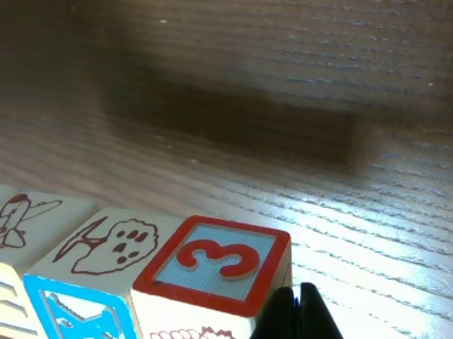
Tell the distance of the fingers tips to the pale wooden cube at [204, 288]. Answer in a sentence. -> The straight-line distance between the gripper tips and the pale wooden cube at [204, 288] is 2.1 centimeters.
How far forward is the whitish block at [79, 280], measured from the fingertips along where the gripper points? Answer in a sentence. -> The forward distance from the fingertips along the tool axis to the whitish block at [79, 280] is 0.5 centimeters.
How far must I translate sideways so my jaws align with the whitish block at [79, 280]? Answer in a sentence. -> The horizontal offset in the image from the tool tip to the whitish block at [79, 280] is 5.1 centimeters left.
